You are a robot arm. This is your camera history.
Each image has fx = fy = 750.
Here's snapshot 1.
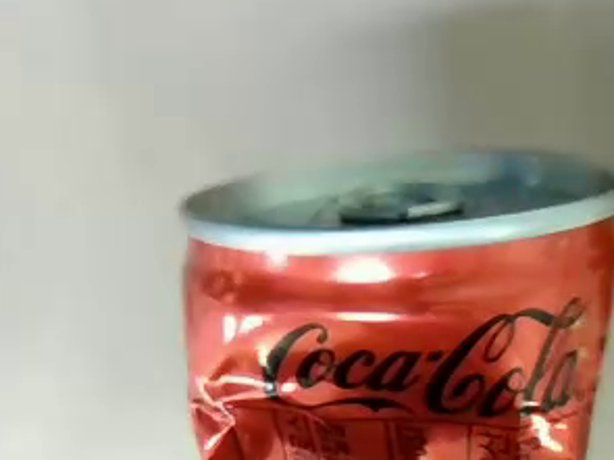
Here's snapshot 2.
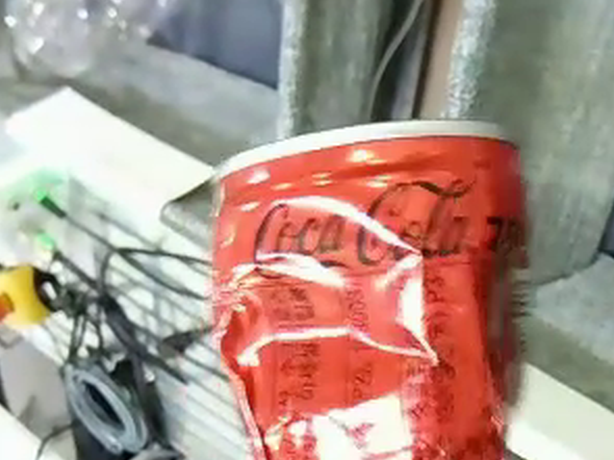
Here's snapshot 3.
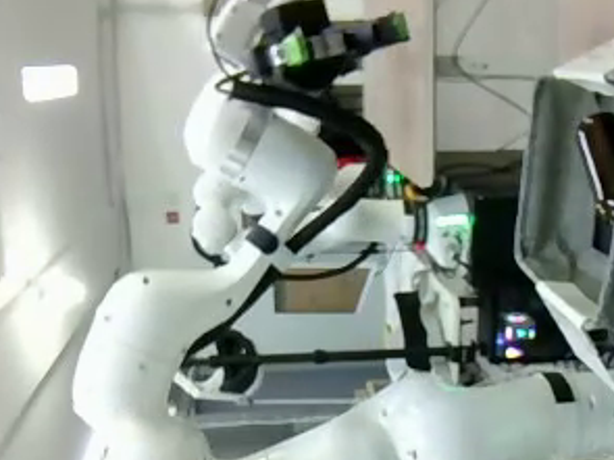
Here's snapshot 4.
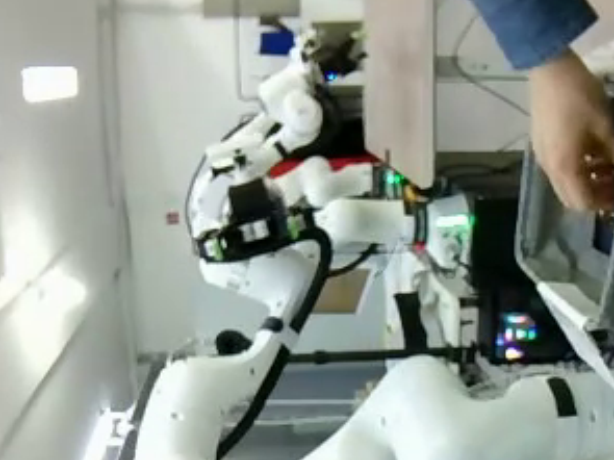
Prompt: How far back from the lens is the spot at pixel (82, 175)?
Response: 188.4 inches.

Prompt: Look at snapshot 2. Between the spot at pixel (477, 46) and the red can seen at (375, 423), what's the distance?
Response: 5.5 inches.

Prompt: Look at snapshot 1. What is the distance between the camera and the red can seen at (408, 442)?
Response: 3.4 inches.

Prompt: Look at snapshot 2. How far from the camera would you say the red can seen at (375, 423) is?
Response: 3.9 inches.

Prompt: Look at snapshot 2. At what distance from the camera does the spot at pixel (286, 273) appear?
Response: 4.1 inches.

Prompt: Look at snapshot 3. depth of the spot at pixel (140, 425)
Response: 27.8 inches.

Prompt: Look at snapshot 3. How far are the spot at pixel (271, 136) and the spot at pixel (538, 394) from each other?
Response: 16.4 inches.

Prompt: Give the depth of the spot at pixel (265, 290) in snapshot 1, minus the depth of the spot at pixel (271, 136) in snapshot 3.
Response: -28.3 inches.

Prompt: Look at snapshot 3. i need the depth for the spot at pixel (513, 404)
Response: 31.9 inches.

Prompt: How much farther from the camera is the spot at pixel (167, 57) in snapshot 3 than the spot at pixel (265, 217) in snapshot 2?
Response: 214.7 inches.

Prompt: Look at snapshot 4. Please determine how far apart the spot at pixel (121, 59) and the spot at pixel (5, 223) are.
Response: 93.2 inches.

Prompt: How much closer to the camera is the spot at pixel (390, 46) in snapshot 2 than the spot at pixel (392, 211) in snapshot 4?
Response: 68.1 inches.

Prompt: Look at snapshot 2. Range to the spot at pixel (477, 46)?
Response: 8.2 inches.

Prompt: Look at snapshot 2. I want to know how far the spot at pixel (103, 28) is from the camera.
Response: 15.6 inches.

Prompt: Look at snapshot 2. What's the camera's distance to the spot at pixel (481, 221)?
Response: 4.0 inches.

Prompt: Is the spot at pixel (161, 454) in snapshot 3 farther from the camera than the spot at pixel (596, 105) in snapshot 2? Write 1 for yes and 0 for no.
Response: 1

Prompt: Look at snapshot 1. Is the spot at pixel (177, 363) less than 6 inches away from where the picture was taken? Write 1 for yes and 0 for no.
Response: 0

